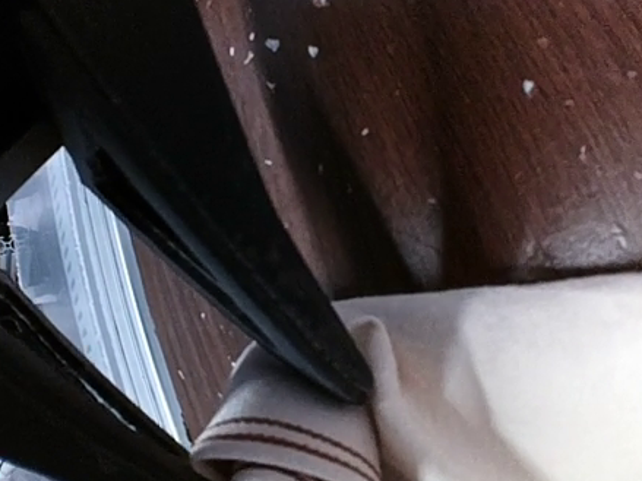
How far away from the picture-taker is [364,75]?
0.092 metres

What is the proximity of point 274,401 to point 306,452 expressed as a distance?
1.2cm

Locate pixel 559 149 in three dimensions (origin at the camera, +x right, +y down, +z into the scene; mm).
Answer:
(34, -13, 65)

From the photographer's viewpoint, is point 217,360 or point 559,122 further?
point 217,360

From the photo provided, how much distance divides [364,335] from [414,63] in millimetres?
51

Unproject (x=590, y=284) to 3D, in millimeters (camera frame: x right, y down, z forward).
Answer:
(38, 6, 63)

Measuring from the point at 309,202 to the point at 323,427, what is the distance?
1.96 inches

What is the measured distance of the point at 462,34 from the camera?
7.4cm

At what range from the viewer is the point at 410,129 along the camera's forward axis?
86 millimetres

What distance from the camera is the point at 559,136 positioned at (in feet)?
0.211

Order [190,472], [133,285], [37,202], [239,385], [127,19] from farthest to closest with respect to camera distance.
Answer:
1. [37,202]
2. [133,285]
3. [239,385]
4. [190,472]
5. [127,19]

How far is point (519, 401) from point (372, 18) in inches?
2.86

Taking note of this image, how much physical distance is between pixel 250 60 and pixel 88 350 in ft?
0.818

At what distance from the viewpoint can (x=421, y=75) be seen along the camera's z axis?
82 mm

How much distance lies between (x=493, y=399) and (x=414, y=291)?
0.025 meters

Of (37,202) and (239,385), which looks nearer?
(239,385)

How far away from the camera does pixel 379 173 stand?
0.093 meters

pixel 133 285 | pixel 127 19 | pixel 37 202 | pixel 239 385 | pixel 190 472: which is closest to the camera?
pixel 127 19

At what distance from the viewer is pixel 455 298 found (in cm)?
8.1

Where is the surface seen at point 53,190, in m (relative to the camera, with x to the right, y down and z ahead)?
(-0.195, -0.036, 0.326)

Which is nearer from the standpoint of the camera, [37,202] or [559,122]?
[559,122]

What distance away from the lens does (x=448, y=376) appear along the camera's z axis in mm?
81

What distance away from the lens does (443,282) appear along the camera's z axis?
0.277 ft
